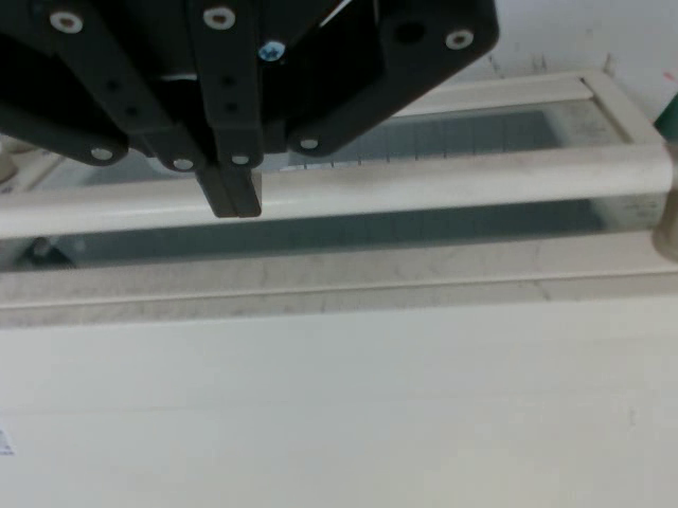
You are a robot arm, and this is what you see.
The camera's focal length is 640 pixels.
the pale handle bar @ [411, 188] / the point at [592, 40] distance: 0.318m
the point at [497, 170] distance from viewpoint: 0.254m
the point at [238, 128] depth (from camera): 0.129m
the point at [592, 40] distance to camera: 0.493m
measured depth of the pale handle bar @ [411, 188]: 0.257m
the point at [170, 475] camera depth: 0.337m
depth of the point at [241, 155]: 0.146m
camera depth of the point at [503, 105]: 0.462m
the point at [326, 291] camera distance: 0.278m
